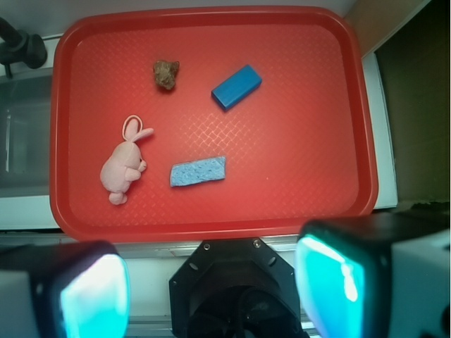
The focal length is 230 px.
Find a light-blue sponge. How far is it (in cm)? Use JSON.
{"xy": [198, 171], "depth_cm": 27.0}
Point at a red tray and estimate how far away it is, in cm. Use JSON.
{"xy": [311, 177], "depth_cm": 29.3}
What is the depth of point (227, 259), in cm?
25.9
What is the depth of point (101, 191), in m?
0.287
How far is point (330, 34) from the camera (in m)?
0.310
